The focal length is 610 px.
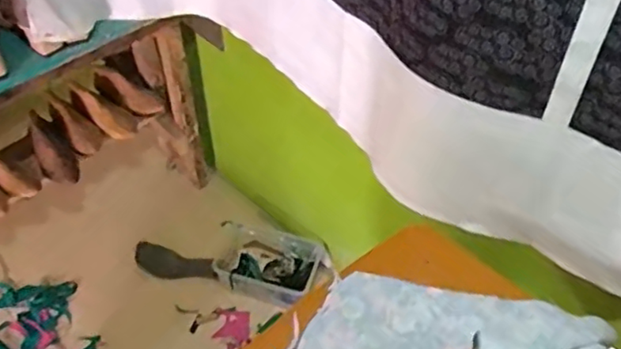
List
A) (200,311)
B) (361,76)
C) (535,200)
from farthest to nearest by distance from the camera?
1. (200,311)
2. (361,76)
3. (535,200)

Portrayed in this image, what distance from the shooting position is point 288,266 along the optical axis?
4.914 ft

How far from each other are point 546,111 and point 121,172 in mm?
1240

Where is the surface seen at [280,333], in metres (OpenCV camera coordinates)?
(-0.032, 0.173, 0.676)

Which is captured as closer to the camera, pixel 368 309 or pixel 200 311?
pixel 368 309

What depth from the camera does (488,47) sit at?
2.222 feet

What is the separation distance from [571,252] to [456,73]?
29.9cm

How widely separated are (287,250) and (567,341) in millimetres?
899

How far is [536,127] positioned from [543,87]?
57mm

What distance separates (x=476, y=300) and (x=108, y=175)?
3.971ft

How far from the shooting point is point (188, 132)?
5.029ft

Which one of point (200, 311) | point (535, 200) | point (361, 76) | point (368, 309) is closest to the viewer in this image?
point (368, 309)

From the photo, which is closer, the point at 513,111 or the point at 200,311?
the point at 513,111

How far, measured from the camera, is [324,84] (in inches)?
40.02

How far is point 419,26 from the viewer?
722 millimetres

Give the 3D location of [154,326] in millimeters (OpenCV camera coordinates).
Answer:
(-357, 348, 1427)

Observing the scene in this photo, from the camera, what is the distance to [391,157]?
0.924 m

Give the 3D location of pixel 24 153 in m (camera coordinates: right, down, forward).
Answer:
(-0.654, -0.048, 1.419)

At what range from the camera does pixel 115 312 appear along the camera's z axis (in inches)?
56.29

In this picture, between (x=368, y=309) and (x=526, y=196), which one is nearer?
(x=368, y=309)

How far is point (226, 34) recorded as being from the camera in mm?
1302

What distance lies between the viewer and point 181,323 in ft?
4.699

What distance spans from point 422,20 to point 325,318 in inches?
14.23
